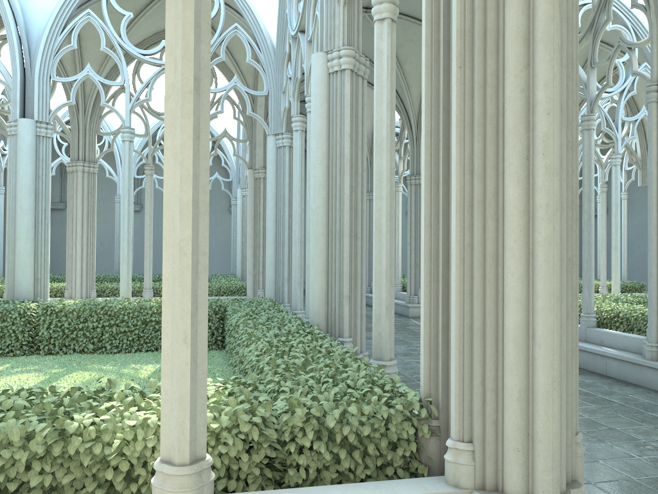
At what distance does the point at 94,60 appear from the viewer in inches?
558

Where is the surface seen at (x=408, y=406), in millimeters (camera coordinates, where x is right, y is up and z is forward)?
(448, -901, 3215)

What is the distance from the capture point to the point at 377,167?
16.6 ft

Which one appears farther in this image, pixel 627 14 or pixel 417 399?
pixel 627 14

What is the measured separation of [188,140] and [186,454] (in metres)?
1.37

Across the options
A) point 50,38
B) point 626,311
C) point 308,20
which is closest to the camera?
point 308,20

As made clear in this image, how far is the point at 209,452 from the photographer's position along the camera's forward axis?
294 cm

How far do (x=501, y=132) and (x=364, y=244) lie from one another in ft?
13.2

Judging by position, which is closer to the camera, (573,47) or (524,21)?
(524,21)

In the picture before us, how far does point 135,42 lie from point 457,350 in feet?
47.2

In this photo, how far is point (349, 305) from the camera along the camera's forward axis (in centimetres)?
640

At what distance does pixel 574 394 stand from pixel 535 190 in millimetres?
1080

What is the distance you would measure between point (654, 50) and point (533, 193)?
6.53 metres

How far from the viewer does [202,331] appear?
8.45 feet

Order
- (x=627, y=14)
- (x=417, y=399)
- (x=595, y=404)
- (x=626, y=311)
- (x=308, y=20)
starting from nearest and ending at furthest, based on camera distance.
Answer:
(x=417, y=399)
(x=595, y=404)
(x=308, y=20)
(x=626, y=311)
(x=627, y=14)

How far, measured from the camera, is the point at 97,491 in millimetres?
2753

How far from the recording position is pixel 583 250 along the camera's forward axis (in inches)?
367

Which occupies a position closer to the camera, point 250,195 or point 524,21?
point 524,21

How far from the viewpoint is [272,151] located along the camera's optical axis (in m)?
11.1

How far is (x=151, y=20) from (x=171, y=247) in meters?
13.5

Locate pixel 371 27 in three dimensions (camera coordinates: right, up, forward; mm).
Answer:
(1092, 5691, 14779)

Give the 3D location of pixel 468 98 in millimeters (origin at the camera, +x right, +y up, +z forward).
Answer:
(695, 744, 2849)

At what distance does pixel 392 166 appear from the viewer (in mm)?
5075
